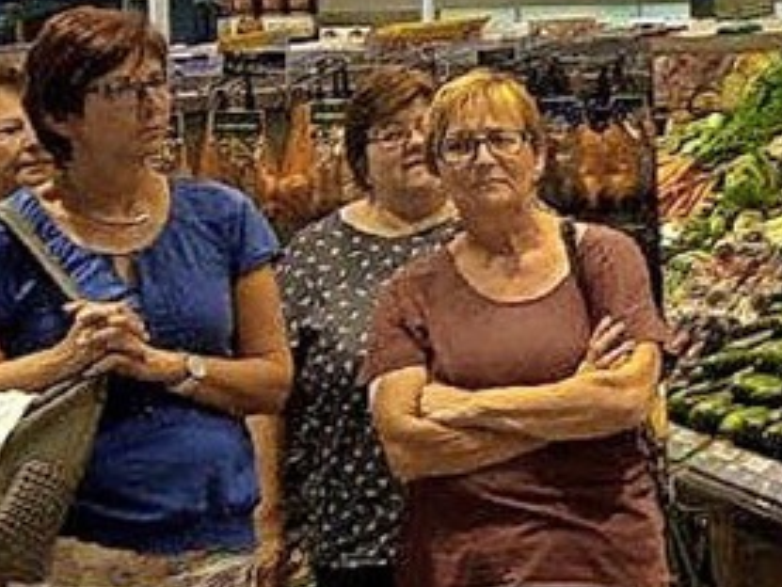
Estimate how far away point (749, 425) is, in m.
4.496
